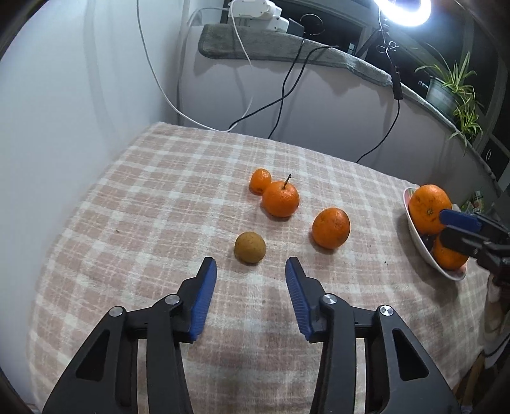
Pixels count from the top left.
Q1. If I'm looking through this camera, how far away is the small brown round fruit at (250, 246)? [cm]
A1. Approx. 15.3 centimeters

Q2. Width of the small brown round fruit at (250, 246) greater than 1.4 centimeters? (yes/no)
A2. Yes

